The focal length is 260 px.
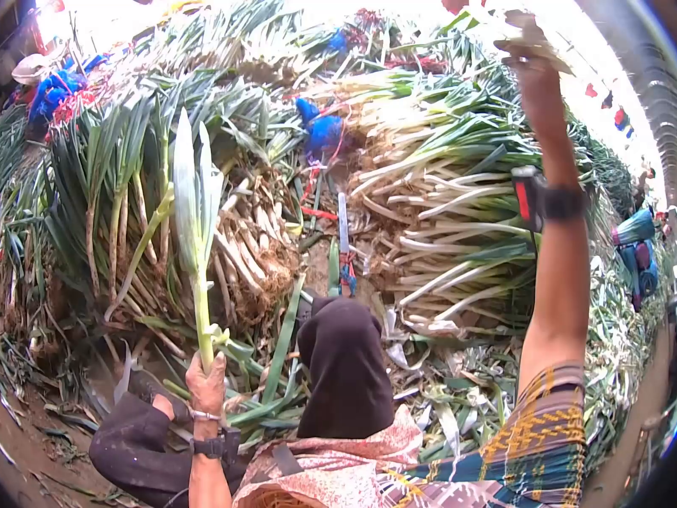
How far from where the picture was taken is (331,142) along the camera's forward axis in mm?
1021

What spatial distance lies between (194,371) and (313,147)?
37.79 inches

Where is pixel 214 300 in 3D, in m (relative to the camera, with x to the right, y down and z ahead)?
(-0.394, 0.150, 0.754)

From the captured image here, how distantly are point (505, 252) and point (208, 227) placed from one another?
96.3 cm

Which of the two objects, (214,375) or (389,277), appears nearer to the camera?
(214,375)

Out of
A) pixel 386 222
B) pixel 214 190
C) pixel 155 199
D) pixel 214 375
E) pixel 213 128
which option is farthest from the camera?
pixel 386 222

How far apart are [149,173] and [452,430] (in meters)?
1.264

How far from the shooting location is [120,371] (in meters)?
0.543

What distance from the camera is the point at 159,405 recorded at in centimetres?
49.9

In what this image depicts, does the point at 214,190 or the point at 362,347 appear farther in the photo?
the point at 214,190

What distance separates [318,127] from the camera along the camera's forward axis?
1.031 meters

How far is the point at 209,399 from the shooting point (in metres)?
0.316

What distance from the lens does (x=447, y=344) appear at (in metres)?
0.829

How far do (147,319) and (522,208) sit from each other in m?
0.909

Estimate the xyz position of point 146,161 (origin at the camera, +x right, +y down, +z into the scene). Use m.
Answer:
(-0.586, -0.283, 0.601)

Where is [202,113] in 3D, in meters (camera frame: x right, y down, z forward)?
(-0.444, -0.466, 0.685)

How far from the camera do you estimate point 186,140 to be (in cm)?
50.8

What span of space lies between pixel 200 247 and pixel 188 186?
13.7 cm

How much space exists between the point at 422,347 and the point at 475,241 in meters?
0.421

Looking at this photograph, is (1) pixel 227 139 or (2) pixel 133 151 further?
(1) pixel 227 139

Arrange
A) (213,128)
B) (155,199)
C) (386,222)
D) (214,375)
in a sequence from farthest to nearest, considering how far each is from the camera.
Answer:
(386,222) → (213,128) → (155,199) → (214,375)

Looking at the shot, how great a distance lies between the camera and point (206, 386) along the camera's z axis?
325 mm

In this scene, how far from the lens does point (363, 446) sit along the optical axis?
0.326m
